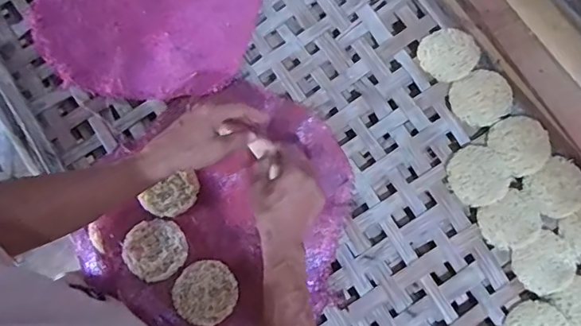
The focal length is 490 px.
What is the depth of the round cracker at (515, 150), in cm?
67.4
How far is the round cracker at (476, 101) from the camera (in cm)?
69.0
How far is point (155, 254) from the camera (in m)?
0.638
